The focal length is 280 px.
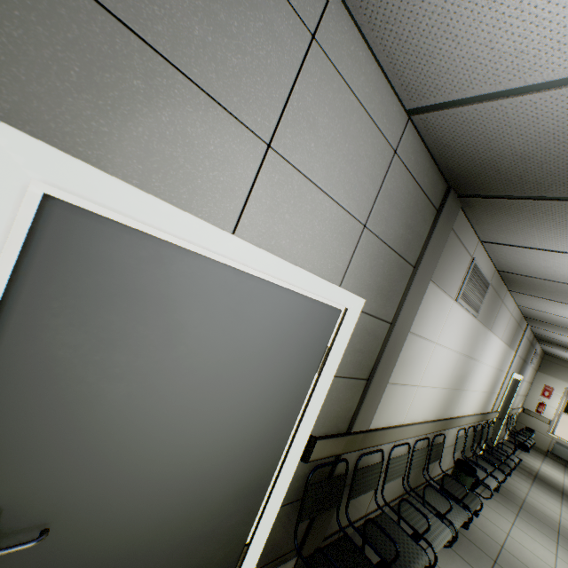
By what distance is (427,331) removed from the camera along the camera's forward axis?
2811 mm

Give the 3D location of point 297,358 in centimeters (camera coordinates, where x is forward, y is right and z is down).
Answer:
(164, 8, 43)

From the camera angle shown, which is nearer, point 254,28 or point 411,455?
point 254,28

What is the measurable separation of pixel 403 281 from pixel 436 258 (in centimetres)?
45

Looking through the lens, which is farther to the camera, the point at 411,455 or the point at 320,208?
the point at 411,455

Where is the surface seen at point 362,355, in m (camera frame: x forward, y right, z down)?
(2.13, 0.59, 0.54)

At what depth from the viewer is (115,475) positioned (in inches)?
44.4

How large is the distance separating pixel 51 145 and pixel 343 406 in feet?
7.18

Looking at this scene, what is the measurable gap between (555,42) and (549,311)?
5.08 m

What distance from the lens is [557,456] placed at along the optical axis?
31.1 ft

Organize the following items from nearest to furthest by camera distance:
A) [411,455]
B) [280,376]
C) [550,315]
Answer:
[280,376] → [411,455] → [550,315]

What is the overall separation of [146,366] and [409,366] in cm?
246

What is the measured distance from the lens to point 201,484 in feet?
4.69

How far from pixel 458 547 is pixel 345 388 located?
3.06 m

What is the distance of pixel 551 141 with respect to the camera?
4.81 feet

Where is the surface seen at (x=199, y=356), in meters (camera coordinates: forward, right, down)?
(1.22, -0.37, 0.31)

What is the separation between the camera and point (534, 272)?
3273mm

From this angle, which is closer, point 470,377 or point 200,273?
point 200,273

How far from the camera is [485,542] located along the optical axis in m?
3.61

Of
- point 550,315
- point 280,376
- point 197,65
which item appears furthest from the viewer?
point 550,315

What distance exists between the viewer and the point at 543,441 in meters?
9.88

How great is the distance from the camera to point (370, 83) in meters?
1.46

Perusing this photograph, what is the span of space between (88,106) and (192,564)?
2.15 metres
